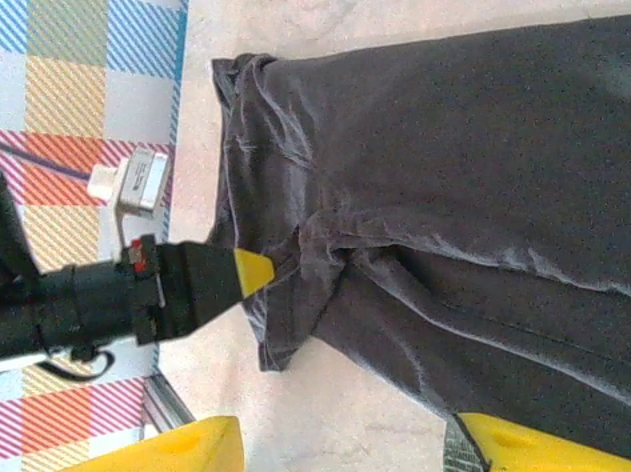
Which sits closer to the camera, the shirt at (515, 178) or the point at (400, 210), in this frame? That would be the shirt at (515, 178).
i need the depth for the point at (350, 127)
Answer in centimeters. It's 35.9 centimeters away.
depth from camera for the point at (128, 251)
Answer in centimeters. 32.3 centimeters or so.
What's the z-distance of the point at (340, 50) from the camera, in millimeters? Estimated at 396 millimeters.
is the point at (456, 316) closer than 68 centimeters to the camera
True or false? True
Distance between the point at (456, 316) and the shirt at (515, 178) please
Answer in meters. I'd say 0.084 meters.
